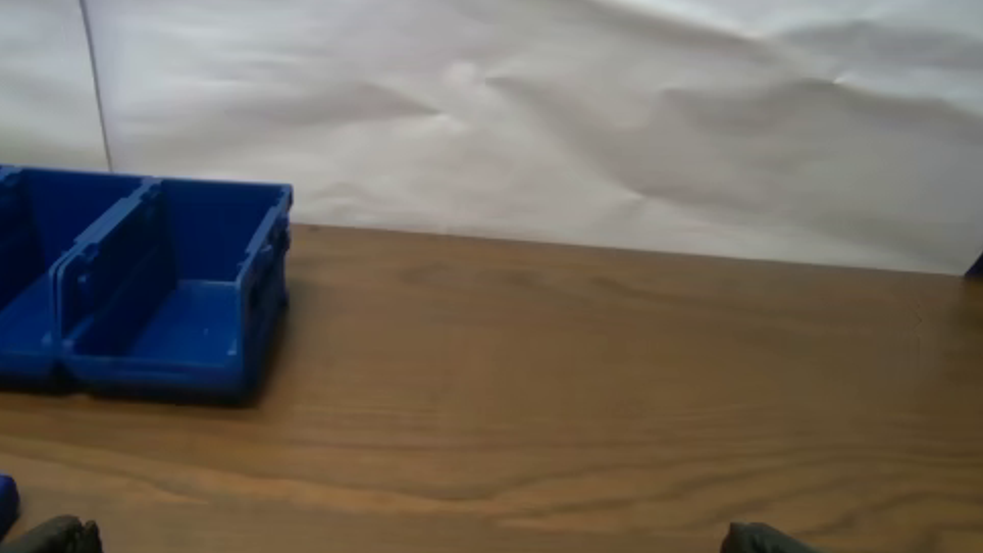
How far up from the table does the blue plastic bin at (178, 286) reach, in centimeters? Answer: 8.3
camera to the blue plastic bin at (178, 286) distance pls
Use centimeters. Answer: 49.2
